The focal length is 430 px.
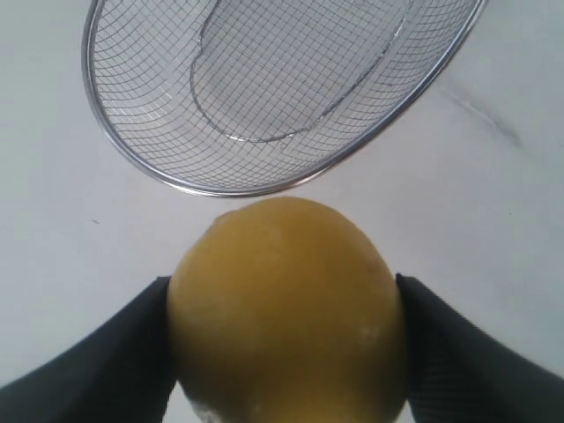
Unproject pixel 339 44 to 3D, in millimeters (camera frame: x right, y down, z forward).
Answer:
(44, -109, 321)

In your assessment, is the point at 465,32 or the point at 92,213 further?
the point at 92,213

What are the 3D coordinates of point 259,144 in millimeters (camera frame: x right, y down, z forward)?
(-16, -35, 320)

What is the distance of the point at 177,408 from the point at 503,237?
23.7 centimetres

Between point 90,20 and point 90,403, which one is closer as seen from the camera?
point 90,403

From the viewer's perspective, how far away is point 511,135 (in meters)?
0.289

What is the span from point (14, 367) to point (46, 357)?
25 millimetres

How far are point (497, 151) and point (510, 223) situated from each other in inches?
1.90

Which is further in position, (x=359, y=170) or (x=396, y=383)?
(x=359, y=170)

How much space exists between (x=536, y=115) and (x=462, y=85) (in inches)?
1.99

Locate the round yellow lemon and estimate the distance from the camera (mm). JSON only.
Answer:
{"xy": [285, 309], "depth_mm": 88}

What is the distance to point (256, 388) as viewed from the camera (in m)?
0.086

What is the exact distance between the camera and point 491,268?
0.898 feet

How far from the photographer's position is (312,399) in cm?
8.5

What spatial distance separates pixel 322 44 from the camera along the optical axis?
32.3 centimetres

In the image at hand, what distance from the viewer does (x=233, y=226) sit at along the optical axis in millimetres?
103

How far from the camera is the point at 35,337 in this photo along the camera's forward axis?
31.1 centimetres

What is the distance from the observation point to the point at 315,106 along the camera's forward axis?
31.7 centimetres
